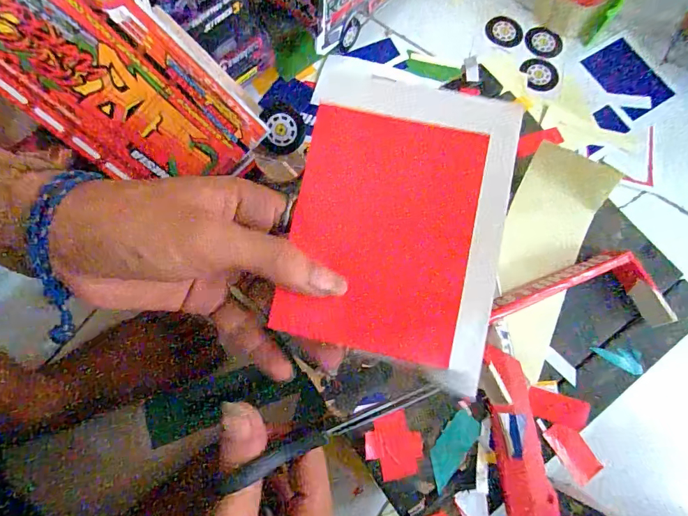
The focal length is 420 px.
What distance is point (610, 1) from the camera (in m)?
0.594

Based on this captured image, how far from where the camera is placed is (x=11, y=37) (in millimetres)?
326

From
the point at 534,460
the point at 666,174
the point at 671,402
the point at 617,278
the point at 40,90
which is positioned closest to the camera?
the point at 534,460

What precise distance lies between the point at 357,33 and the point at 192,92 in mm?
292

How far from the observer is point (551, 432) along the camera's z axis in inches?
11.13

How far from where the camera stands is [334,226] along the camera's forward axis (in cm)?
23.0

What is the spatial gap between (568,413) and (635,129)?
48.2cm

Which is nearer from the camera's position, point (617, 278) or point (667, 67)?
point (617, 278)

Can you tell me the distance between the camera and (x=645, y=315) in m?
0.298

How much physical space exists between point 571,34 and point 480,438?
0.617 m

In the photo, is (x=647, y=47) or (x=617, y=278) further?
(x=647, y=47)

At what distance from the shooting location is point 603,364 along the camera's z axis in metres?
0.299

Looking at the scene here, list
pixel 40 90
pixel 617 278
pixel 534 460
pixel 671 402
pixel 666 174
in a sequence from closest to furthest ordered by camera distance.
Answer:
1. pixel 534 460
2. pixel 617 278
3. pixel 40 90
4. pixel 671 402
5. pixel 666 174

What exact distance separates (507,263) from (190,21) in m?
0.433

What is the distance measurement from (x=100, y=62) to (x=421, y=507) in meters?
0.419

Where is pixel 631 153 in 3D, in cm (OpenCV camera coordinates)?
(38.9, -14.1, 56.3)

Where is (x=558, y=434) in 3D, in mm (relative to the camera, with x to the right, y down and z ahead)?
(146, 120, 283)

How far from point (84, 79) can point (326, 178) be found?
10.59 inches

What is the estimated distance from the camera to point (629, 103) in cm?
59.5

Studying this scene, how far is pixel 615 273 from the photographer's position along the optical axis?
303 mm

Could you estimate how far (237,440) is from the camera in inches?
7.42

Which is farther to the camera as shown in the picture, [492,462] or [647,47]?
[647,47]

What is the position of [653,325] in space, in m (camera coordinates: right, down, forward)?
(0.220, 0.048, 0.295)
